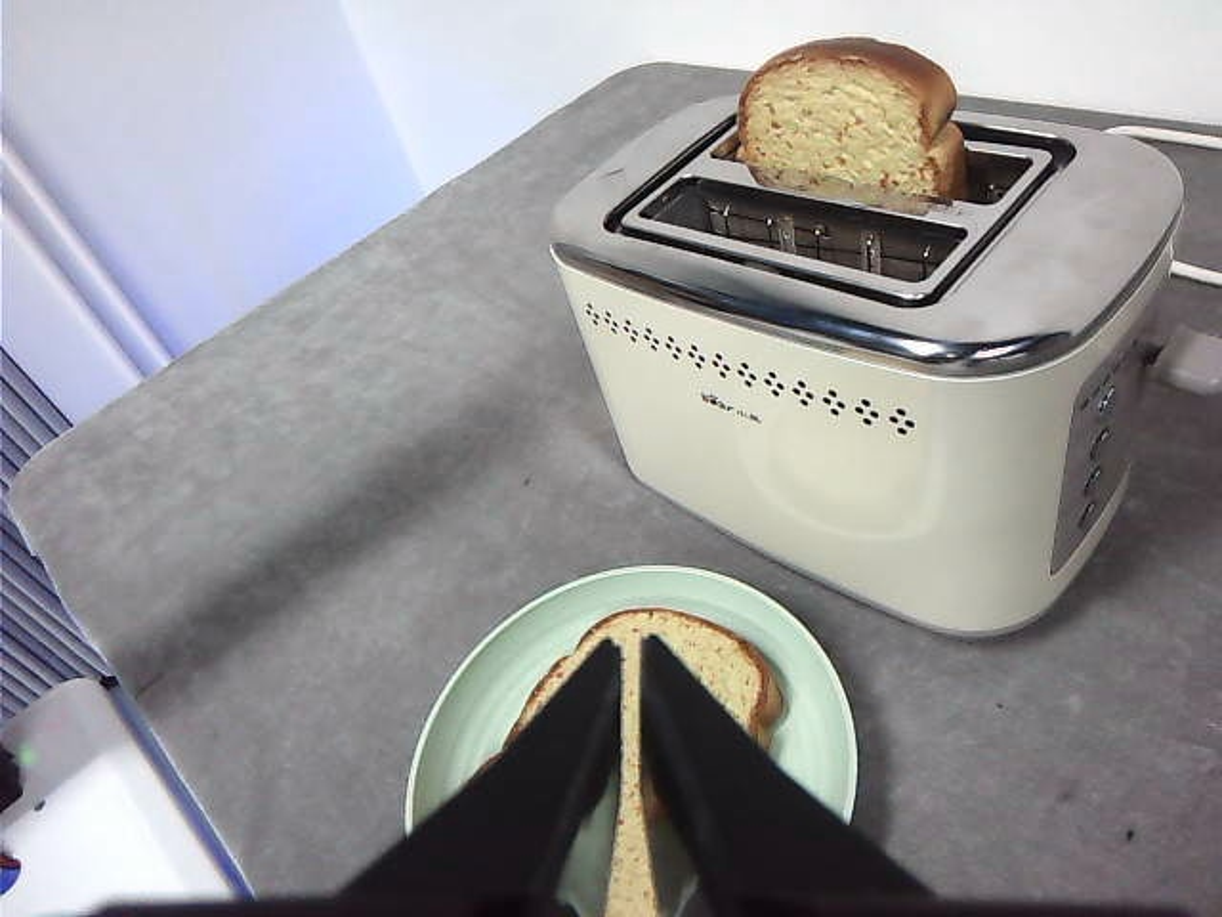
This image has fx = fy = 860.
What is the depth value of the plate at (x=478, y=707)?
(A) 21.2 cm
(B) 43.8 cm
(B)
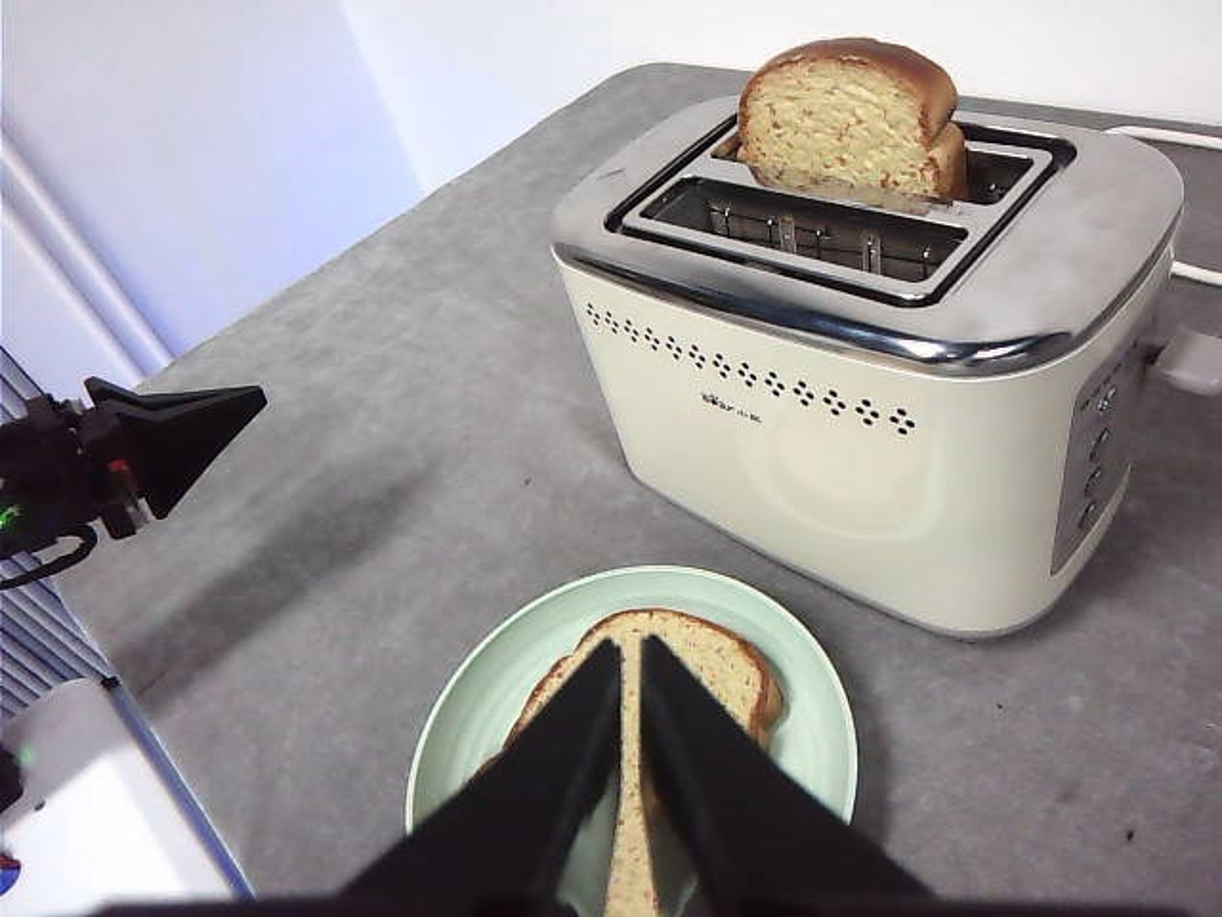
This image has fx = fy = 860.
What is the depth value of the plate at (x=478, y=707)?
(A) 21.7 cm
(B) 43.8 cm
(B)
